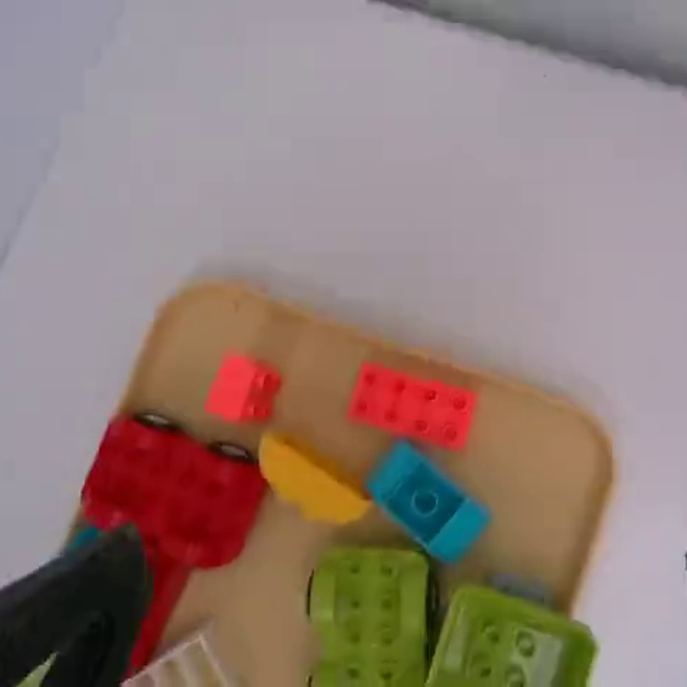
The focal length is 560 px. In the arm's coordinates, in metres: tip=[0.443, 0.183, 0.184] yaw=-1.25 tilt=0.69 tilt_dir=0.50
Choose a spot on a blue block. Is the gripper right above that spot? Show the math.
Blue block: pixel (429, 502)
Going straight down, the gripper lands at: (475, 502)
Offset right in the image ≈ -0.023 m
Offset up in the image ≈ 0.000 m
Image right, in the arm's axes = (cos(yaw), sin(yaw)) = (cos(-1.25), sin(-1.25)) = (0.315, -0.949)
Image up, in the arm's axes = (-sin(yaw), cos(yaw)) = (0.949, 0.315)
Move = offset right × image right + offset up × image up = -0.023 × (0.315, -0.949) + 0.000 × (0.949, 0.315) = (-0.007, 0.022) m
New position = tip + move = (0.443, 0.183) + (-0.007, 0.022) = (0.436, 0.205) m
Length of the move = √((-0.007)² + 0.022²) = 0.023 m
Lined up (within 0.02 m)? 0.023 ≥ 0.02, so no
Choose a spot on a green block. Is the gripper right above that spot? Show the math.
Green block: pixel (512, 646)
Going straight down, the gripper lands at: (475, 502)
Offset right in the image ≈ 0.016 m
Offset up in the image ≈ -0.063 m
Image right, in the arm's axes = (cos(yaw), sin(yaw)) = (cos(-1.25), sin(-1.25)) = (0.315, -0.949)
Image up, in the arm's axes = (-sin(yaw), cos(yaw)) = (0.949, 0.315)
Move = offset right × image right + offset up × image up = 0.016 × (0.315, -0.949) + (-0.063) × (0.949, 0.315) = (-0.055, -0.035) m
New position = tip + move = (0.443, 0.183) + (-0.055, -0.035) = (0.388, 0.148) m
Length of the move = √((-0.055)² + (-0.035)²) = 0.065 m
Lined up (within 0.02 m)? 0.065 ≥ 0.02, so no
